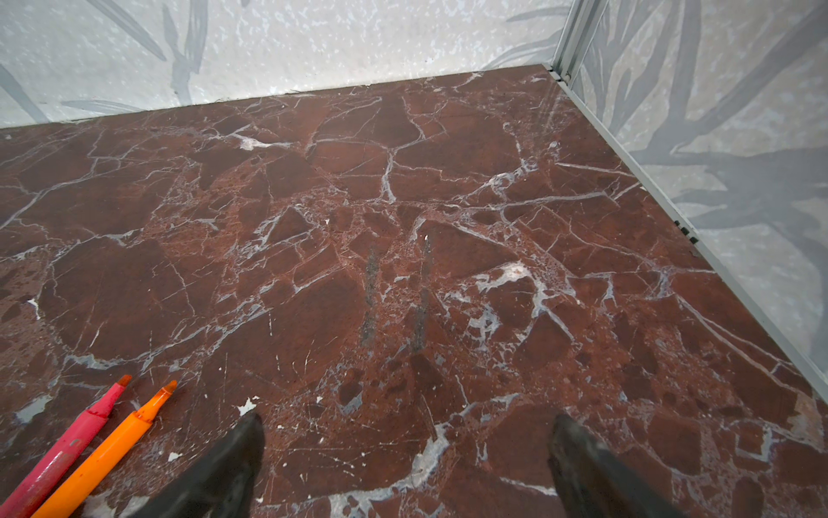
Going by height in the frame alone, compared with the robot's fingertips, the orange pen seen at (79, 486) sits lower.
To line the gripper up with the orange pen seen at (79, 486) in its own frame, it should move 20 cm left and 11 cm down.
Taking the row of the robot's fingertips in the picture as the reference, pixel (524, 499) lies below it.
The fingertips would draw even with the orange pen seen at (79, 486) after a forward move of 4 cm.
